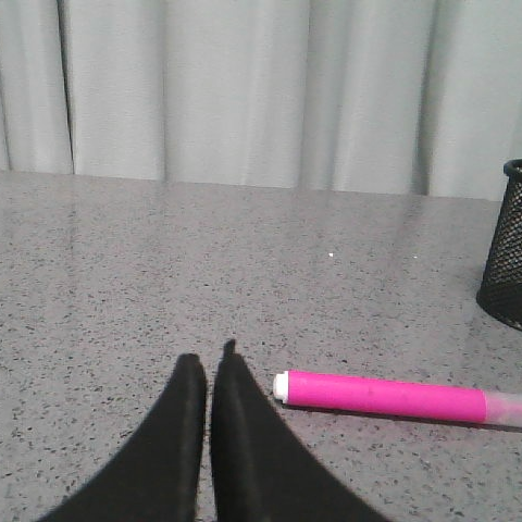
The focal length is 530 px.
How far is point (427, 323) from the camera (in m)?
0.346
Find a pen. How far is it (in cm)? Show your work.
Location: (413, 397)
Edge pixels: (415, 417), (418, 383)
Span in the image = √((418 − 415)² + (417 − 383)²) = 34 px
Actual span ≈ 1.6 cm
Depth = focal length × actual span ÷ span in the image = 530 × 1.6 ÷ 34 = 24.9 cm
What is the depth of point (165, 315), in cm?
33.2
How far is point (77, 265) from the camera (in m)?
0.395
